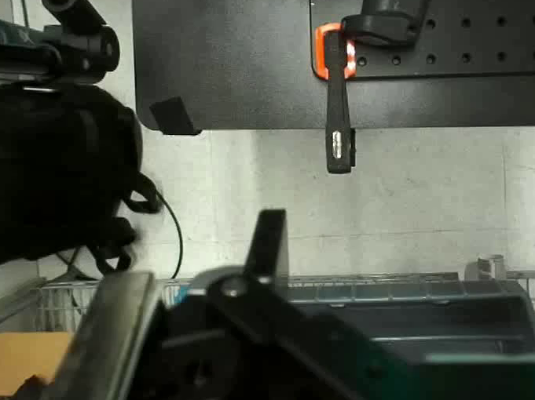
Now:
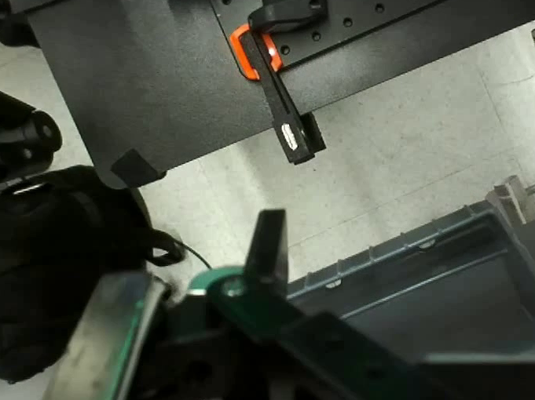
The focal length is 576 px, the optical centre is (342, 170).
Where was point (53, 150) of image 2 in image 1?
[107, 70]
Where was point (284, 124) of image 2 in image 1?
[336, 131]
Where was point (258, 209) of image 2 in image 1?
[247, 193]
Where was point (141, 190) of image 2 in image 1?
[144, 132]
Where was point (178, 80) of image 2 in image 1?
[249, 49]
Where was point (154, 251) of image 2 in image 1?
[133, 194]
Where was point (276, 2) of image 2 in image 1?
[377, 15]
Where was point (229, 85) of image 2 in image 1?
[294, 74]
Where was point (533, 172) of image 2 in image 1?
[517, 258]
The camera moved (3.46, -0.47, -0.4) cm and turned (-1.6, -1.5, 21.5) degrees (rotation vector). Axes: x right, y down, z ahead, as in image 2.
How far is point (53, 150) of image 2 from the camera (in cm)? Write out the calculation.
In image 1: (107, 70)
Lens distortion: small
With the camera's turn undone = (107, 70) rotated by (1.6, 1.5, -21.5) degrees = (100, 145)
Parallax in x = 100 - 53 = 47 px
Pixels from centre = 100 - 342 = -242 px
Depth = (focal length * move right - pixels from centre * move ahead) / parallax = (576 * 3.46 - (-242) * (-0.4)) / 47 = (1992.96 - 96.8) / 47 = 1896.16 / 47 = 40.3 cm
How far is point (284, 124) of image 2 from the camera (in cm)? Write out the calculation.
In image 1: (336, 131)
Lens distortion: small
With the camera's turn undone = (336, 131) rotated by (1.6, 1.5, -21.5) degrees = (334, 117)
Parallax in x = 334 - 284 = 50 px
Pixels from centre = 334 - 342 = -8 px
Depth = (focal length * move right - pixels from centre * move ahead) / parallax = (576 * 3.46 - (-8) * (-0.4)) / 50 = (1992.96 - 3.2) / 50 = 1989.76 / 50 = 39.8 cm
